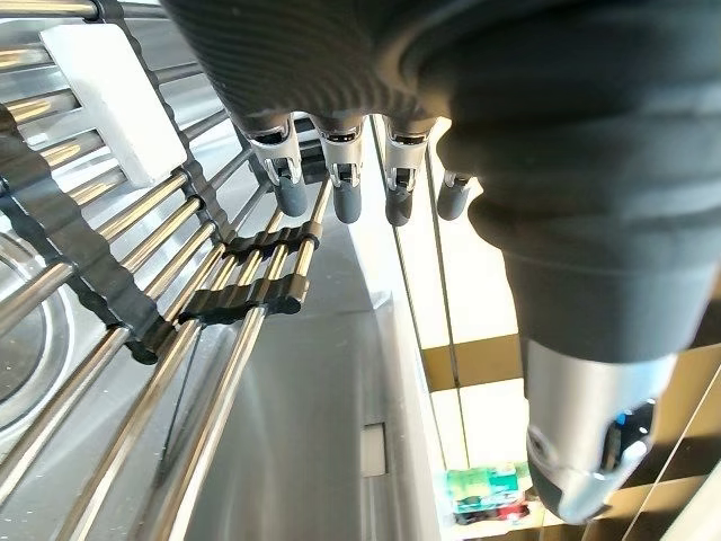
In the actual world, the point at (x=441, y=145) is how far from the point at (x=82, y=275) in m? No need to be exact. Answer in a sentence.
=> The distance separating the point at (x=441, y=145) and the point at (x=82, y=275) is roughly 0.15 m.
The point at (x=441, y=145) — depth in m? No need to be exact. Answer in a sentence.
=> Measured from the camera, the point at (x=441, y=145) is 0.07 m away.
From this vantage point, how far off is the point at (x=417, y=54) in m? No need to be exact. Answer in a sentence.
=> The distance between the lens and the point at (x=417, y=54) is 0.06 m.
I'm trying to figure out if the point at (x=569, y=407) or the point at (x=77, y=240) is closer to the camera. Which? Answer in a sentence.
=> Weighing the point at (x=569, y=407) against the point at (x=77, y=240) for camera distance, the nearer is the point at (x=569, y=407).
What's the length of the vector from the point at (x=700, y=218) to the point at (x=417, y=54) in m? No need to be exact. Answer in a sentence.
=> The distance from the point at (x=700, y=218) to the point at (x=417, y=54) is 0.05 m.
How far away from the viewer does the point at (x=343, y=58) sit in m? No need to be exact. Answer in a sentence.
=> The camera sees the point at (x=343, y=58) at a depth of 0.07 m.
